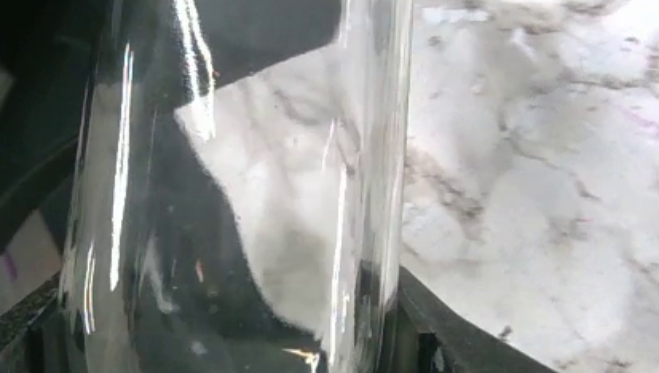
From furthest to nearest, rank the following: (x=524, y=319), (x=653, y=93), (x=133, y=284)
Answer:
(x=524, y=319) > (x=653, y=93) > (x=133, y=284)

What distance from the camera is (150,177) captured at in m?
0.104

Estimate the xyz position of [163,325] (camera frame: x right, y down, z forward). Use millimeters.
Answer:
(-25, 21, 101)

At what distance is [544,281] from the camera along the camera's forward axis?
1.006 ft

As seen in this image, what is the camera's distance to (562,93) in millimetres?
305

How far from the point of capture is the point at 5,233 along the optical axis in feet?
0.599

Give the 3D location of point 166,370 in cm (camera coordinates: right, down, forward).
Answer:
(-2.4, 2.7, 10.1)

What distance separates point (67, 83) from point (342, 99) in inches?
3.78

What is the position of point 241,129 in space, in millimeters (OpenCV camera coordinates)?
(-14, -9, 106)

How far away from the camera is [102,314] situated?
0.104 m

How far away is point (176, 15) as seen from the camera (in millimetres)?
108

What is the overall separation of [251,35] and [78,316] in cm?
5.4

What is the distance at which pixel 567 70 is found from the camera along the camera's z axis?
0.304 metres

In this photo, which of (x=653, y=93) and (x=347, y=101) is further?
(x=653, y=93)

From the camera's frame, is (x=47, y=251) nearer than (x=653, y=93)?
No

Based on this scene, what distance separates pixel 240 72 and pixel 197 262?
0.099 ft

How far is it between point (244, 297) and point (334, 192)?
22mm

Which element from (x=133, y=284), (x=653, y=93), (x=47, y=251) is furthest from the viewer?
(x=47, y=251)

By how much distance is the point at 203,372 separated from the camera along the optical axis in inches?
3.95

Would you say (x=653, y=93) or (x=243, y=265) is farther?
(x=653, y=93)

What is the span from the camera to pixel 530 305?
30.8 centimetres

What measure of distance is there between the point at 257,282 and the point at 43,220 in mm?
399
